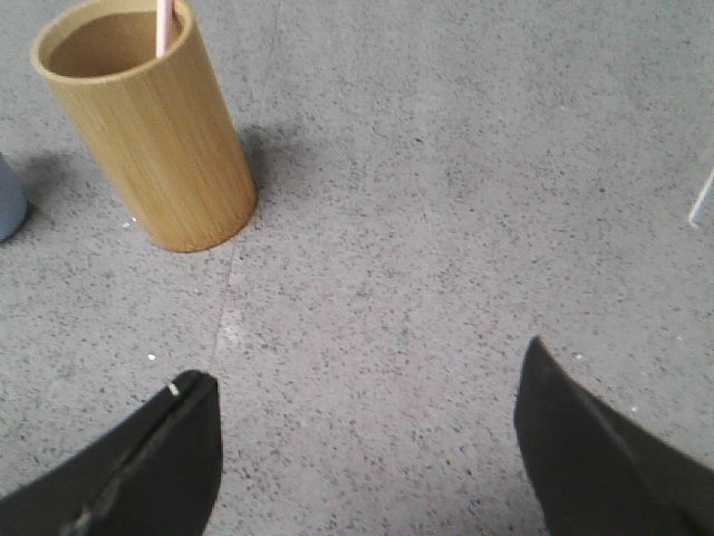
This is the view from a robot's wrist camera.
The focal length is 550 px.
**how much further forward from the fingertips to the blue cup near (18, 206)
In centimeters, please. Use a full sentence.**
The forward distance from the fingertips along the approach axis to the blue cup near (18, 206) is 26.8 centimeters.

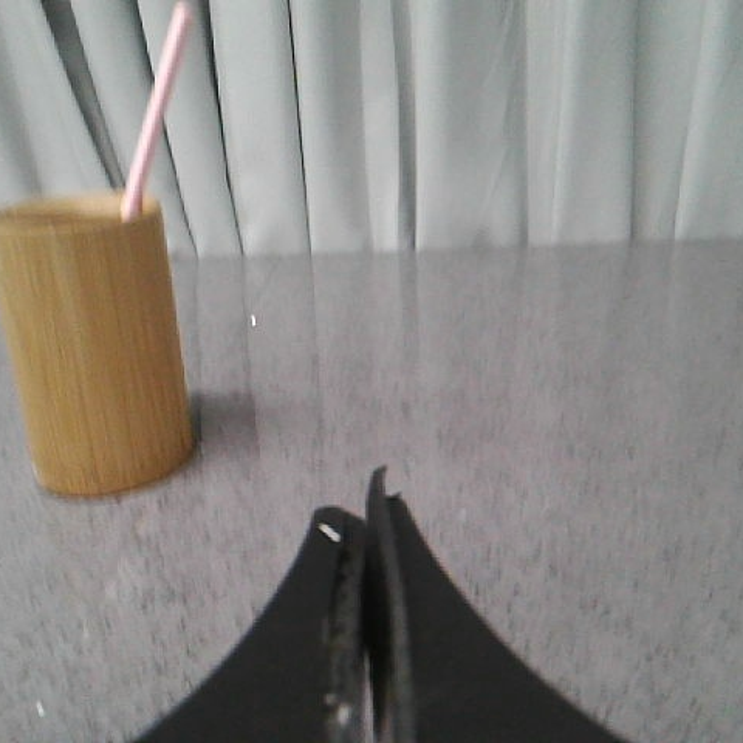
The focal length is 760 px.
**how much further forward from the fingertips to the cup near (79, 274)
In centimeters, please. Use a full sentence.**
The forward distance from the fingertips along the approach axis to the cup near (79, 274) is 22.5 centimeters.

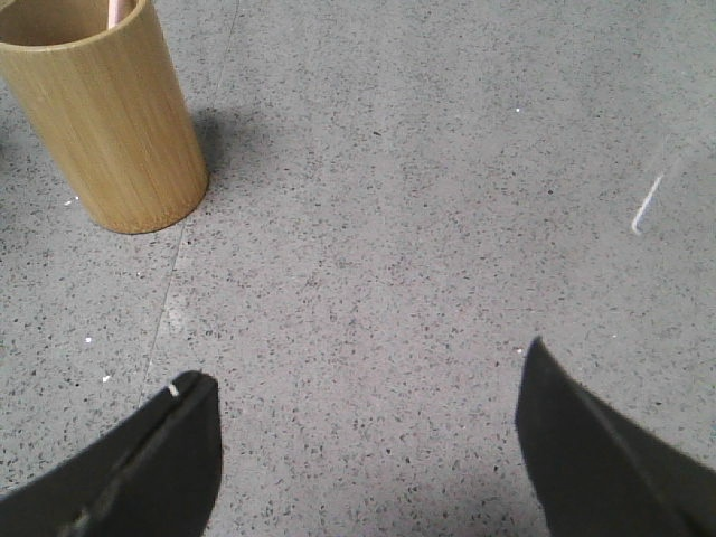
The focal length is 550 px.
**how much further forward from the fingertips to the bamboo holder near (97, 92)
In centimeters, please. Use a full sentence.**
The forward distance from the fingertips along the approach axis to the bamboo holder near (97, 92) is 17.6 centimeters.

